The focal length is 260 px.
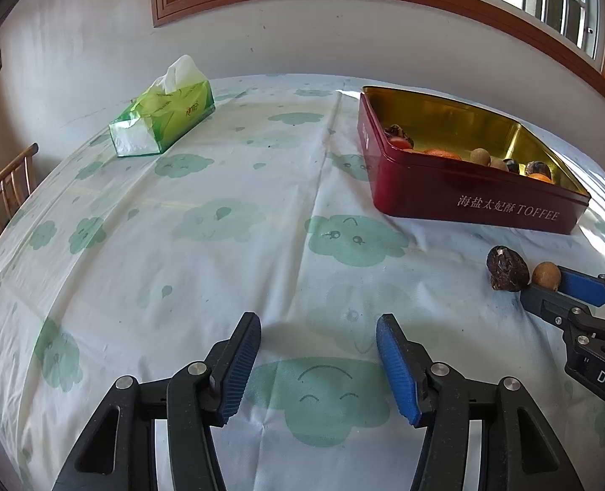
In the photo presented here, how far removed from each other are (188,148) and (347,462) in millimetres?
308

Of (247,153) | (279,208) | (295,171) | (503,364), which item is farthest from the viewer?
(247,153)

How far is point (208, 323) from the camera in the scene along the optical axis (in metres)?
0.127

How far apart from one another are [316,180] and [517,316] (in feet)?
0.591

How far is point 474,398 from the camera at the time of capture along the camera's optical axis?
5.9 cm

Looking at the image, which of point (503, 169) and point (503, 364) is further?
point (503, 169)

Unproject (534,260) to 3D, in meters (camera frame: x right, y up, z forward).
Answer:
(0.183, -0.011, 0.144)

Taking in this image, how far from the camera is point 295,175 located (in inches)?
8.34

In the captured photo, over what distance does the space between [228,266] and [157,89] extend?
0.927 feet

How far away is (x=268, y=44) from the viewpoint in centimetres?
53.1

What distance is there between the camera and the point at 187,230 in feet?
0.572

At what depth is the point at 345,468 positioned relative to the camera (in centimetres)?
7.8

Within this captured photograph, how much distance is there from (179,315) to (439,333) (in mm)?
142

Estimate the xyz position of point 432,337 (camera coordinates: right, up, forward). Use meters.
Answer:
(0.067, -0.048, 0.117)

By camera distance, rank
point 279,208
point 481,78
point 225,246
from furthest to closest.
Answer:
point 481,78 → point 279,208 → point 225,246

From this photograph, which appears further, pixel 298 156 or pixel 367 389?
pixel 298 156

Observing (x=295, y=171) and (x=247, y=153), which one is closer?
(x=295, y=171)

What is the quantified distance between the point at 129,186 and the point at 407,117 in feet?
1.082

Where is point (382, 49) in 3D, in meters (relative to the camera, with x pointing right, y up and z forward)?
(0.187, 0.489, 0.484)

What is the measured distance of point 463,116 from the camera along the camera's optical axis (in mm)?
259

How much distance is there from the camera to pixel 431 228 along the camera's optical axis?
0.169 m

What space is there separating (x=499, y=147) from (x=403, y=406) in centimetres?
37.0

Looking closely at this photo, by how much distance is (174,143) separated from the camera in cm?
27.2
